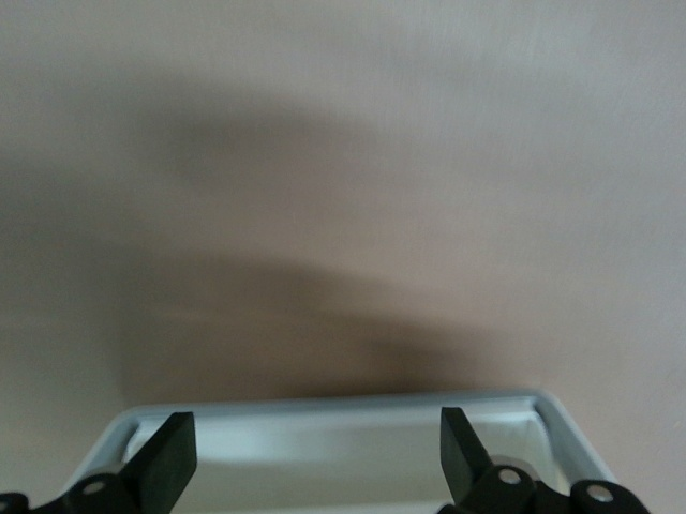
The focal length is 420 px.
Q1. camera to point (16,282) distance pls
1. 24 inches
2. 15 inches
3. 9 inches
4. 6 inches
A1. 3

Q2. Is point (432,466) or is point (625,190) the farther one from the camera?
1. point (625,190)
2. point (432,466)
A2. 2

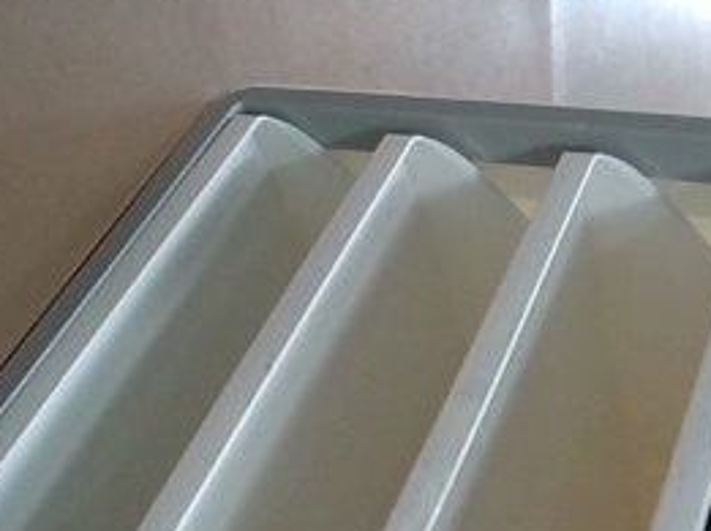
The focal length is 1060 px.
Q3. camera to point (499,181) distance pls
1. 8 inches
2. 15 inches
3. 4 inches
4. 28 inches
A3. 2

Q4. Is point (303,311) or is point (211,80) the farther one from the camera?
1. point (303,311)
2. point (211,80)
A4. 2

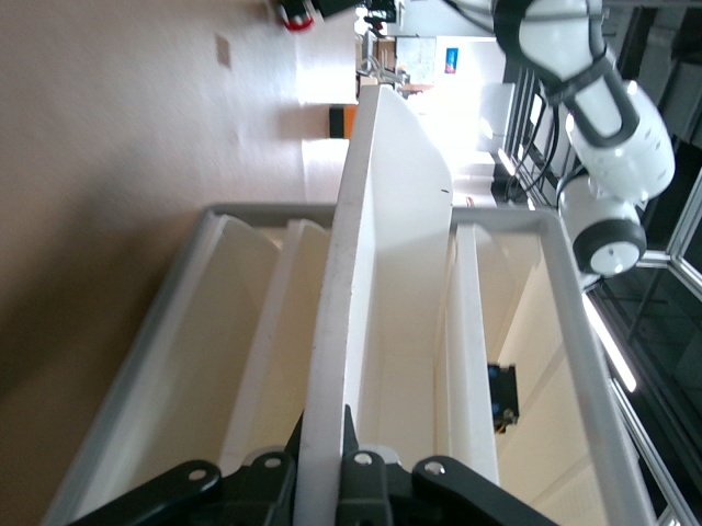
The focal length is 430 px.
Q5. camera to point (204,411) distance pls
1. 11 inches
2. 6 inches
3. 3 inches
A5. 1

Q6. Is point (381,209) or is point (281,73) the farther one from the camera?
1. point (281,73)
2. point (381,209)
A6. 1

